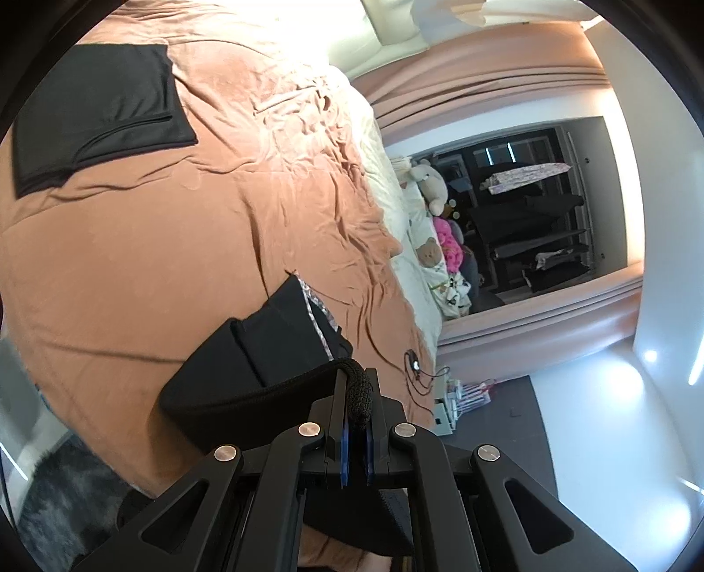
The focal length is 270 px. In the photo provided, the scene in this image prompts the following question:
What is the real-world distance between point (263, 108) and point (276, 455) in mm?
684

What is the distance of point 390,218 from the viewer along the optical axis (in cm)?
110.0

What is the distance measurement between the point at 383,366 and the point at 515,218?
163.0 cm

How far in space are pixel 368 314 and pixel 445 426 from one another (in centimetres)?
149.7

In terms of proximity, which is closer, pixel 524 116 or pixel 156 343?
pixel 156 343

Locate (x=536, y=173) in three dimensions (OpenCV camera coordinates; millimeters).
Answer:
(1342, -961, 1480)

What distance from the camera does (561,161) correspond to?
5.524ft

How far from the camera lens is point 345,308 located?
68.8 centimetres

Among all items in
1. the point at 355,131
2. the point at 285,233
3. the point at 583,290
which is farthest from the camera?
the point at 583,290

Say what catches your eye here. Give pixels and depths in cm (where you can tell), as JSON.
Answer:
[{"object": "small black garment", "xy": [264, 357]}, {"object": "bed", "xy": [132, 273], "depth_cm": 21.9}]

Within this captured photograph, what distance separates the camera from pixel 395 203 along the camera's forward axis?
3.862ft

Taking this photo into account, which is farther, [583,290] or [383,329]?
[583,290]

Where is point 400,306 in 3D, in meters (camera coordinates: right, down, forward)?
(0.188, 0.010, 1.072)

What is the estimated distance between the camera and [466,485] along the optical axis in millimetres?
62

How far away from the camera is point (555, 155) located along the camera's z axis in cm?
170.2

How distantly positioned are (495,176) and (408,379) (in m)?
1.610

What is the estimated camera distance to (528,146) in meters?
1.794

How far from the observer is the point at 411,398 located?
3.043 ft
